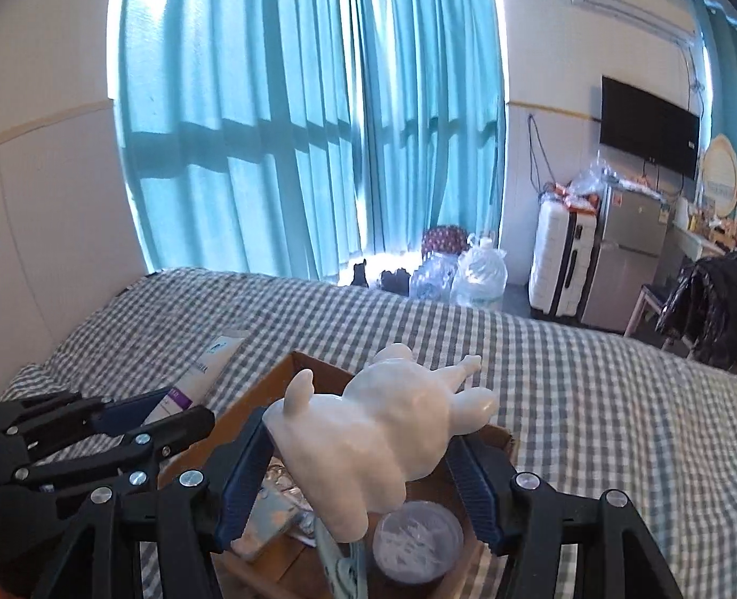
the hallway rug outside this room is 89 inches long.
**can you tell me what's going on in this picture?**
a gripper is holding a glossy white animal-like figure over an open box of small items on a bed, with curtains, a suitcase and a small fridge in the background.

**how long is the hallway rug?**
89 inches

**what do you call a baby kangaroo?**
a joey

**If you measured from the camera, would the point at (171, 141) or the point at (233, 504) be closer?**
the point at (233, 504)

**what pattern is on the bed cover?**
gingham checks

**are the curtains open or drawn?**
the curtains are drawn, with just a little light coming through the gaps.

